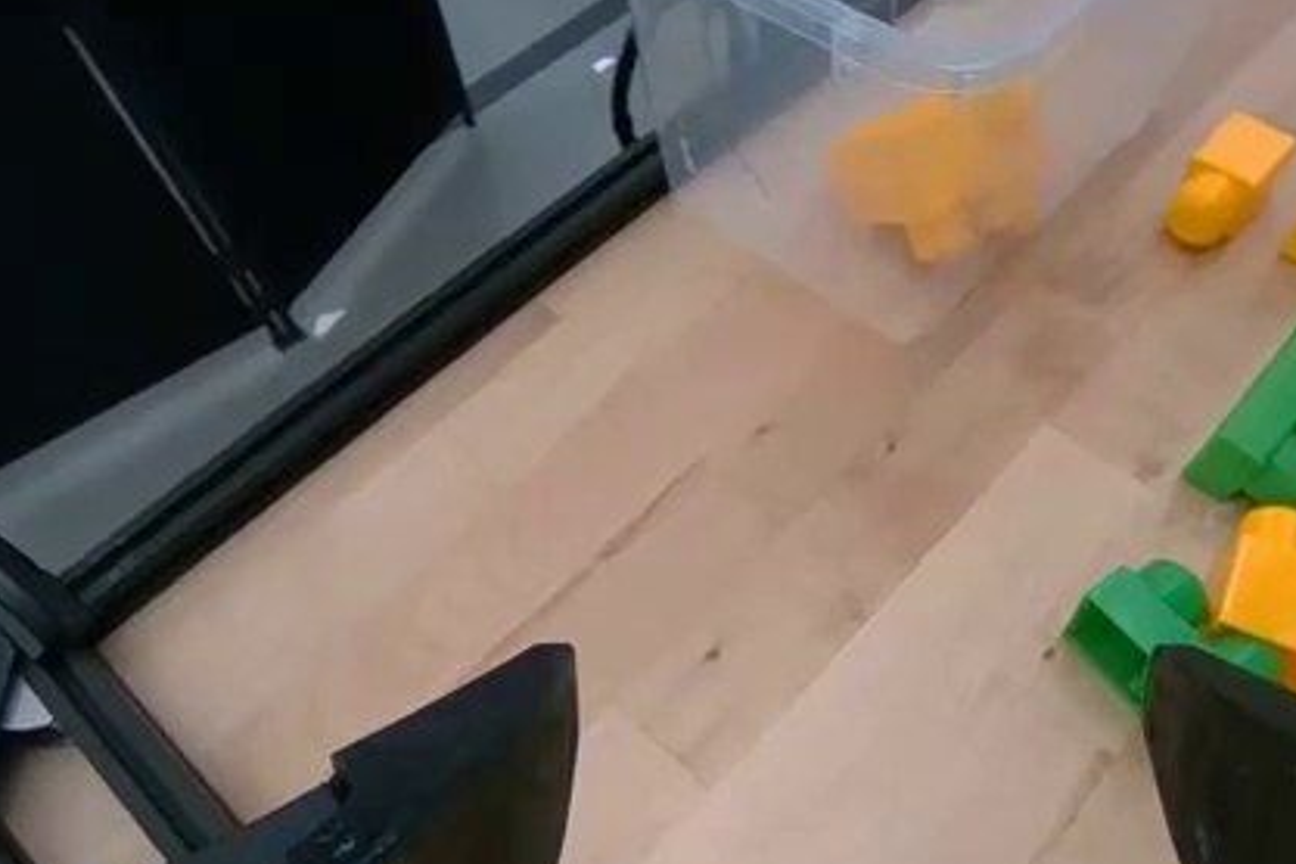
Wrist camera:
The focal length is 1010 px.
(1) Using top-left origin pixel coordinates, which of the yellow block seen at x=1244, y=153 or the green block seen at x=1294, y=421 has the minimum vertical coordinate?
Solution: the yellow block
(2) For the slowest grab of the yellow block seen at x=1244, y=153, should the gripper parked at the left or right edge of the picture be used?
Solution: left
(3) If the gripper ignored the item closer to the image's bottom edge, which of the green block seen at x=1294, y=421 or the yellow block seen at x=1244, y=153 would it pick?
Solution: the yellow block
(4) Should the operator aim the camera further left or right to push the yellow block seen at x=1244, y=153 out of the frame sooner?
Solution: left
